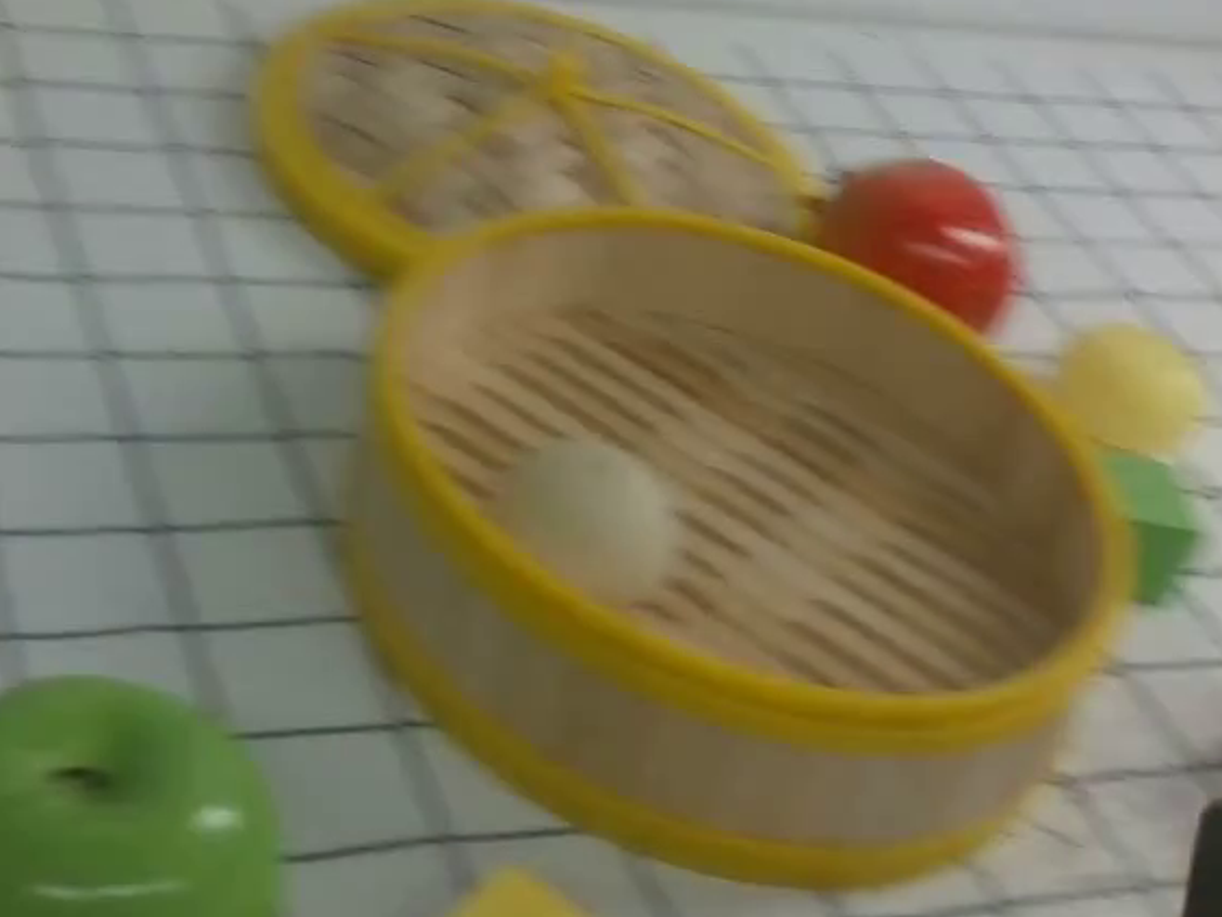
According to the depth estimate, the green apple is 38.1 cm from the camera.
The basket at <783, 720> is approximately 19.8 cm in width.
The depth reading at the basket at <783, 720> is 46.8 cm.
